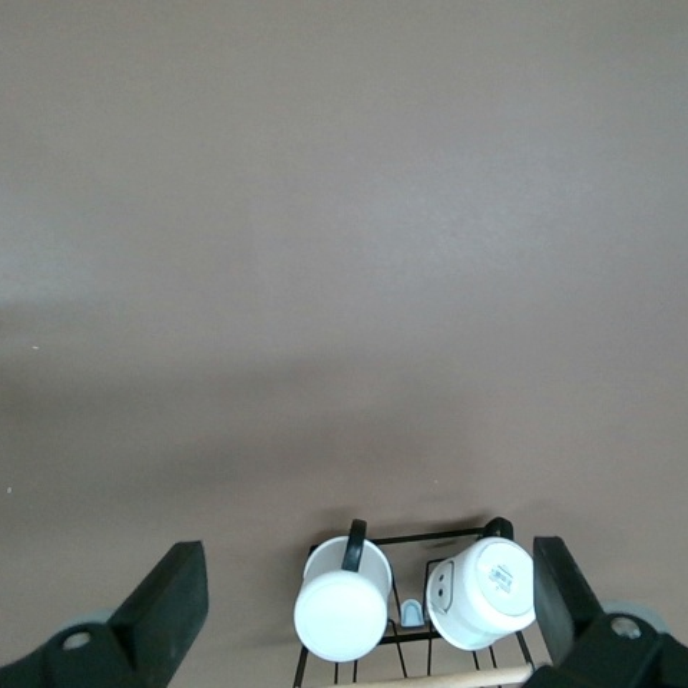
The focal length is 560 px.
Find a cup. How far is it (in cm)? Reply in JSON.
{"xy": [341, 602], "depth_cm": 52.3}
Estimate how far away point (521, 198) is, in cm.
61.6
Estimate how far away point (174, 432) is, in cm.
63.6
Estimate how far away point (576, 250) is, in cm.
62.6
